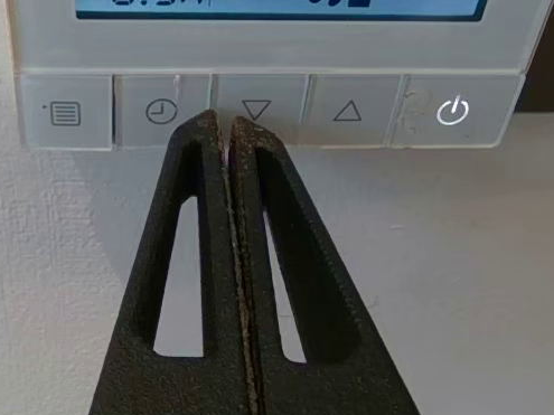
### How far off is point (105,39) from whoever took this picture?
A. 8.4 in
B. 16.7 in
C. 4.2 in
C.

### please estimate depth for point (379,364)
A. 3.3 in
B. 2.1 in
A.

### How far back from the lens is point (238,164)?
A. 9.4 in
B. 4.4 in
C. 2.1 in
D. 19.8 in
B.

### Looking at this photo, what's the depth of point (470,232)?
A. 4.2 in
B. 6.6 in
B.

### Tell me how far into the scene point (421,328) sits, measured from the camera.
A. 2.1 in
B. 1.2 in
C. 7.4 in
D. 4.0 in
C.

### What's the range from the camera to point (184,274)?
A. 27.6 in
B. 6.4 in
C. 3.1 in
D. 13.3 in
B.

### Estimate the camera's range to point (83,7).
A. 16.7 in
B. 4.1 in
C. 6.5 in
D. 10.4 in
B.

